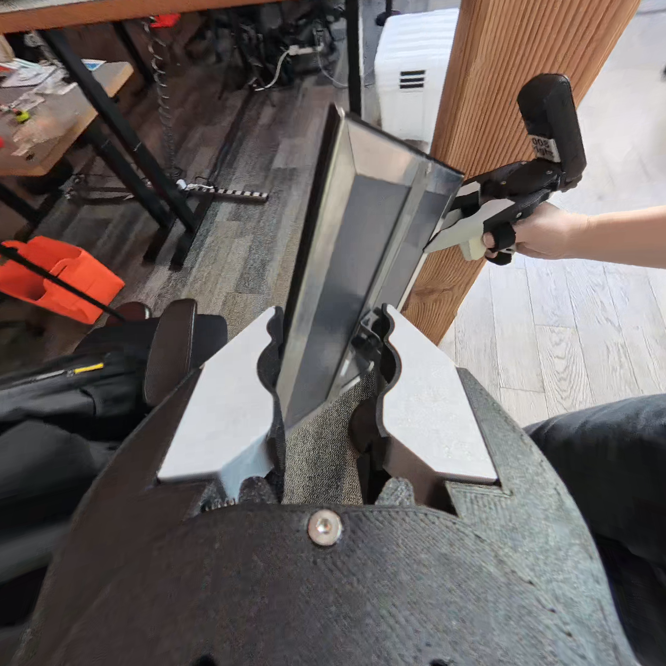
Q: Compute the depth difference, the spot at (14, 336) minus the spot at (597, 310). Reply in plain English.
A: Looks like 31.1 centimetres.
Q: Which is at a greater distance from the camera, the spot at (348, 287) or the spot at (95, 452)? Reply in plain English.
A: The spot at (95, 452) is further.
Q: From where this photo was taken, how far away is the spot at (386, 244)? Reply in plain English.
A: 21.5 centimetres.
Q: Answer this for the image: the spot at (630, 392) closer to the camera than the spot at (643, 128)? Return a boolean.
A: true
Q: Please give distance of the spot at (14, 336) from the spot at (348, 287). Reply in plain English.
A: I'd say 217.8 centimetres.
